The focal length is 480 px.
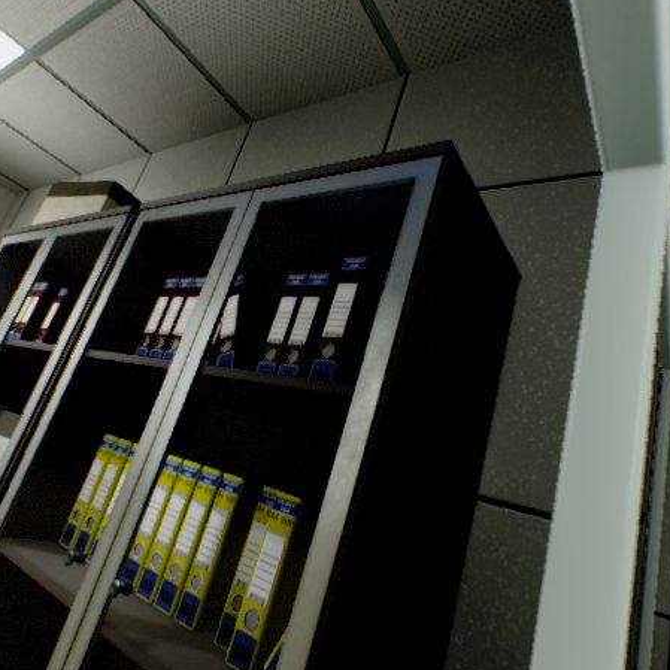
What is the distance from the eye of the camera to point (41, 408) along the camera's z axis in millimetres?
1459

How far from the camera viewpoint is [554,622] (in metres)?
0.44

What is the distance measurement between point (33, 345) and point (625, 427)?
1801 millimetres

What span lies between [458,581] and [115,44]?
9.33ft

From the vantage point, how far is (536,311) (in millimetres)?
1340

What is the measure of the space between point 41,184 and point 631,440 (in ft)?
16.6

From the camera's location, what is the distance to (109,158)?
359cm

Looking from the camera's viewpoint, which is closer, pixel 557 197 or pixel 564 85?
pixel 557 197

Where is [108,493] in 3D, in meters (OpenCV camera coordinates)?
(-0.65, 0.46, 1.39)

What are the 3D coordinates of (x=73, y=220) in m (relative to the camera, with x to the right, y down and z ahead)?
(-1.00, -0.44, 1.89)

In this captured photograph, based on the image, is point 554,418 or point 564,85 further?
point 564,85

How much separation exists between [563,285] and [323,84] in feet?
5.29

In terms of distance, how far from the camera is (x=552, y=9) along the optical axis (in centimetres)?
168

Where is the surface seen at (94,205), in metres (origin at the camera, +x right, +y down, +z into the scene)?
(-1.06, -0.57, 2.17)

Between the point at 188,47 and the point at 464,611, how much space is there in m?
2.60

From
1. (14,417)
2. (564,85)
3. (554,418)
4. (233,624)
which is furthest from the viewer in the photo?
(14,417)

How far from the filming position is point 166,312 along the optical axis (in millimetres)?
1592

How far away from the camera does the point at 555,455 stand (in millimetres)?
1158

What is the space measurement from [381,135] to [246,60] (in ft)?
2.67

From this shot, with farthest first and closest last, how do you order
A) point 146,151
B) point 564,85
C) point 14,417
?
point 146,151 → point 14,417 → point 564,85

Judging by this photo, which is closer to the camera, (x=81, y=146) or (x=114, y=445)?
(x=114, y=445)

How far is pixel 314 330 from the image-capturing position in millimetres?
1183

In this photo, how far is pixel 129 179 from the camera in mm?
3393
